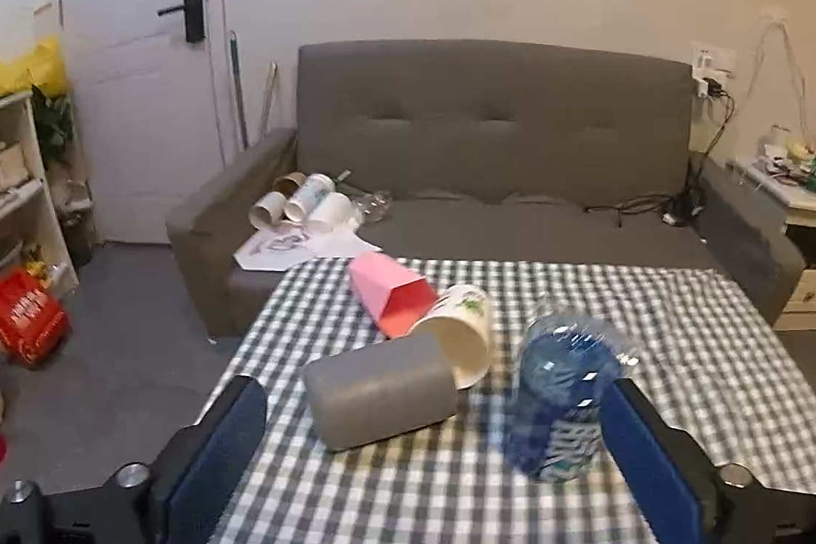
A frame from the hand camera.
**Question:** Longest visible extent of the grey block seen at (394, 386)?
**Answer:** ~0.102 m

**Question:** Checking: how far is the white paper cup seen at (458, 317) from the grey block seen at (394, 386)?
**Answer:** ~0.080 m

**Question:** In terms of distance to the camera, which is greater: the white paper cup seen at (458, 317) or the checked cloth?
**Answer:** the white paper cup

